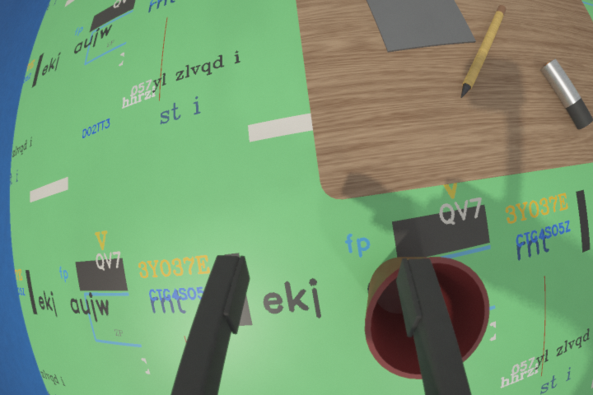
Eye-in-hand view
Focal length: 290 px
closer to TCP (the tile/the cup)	cup
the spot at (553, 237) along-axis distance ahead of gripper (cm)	7.2
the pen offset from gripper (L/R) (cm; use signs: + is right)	14.0
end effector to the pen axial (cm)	17.0
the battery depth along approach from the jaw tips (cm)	13.8
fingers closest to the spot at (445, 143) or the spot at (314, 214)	spot at (314, 214)
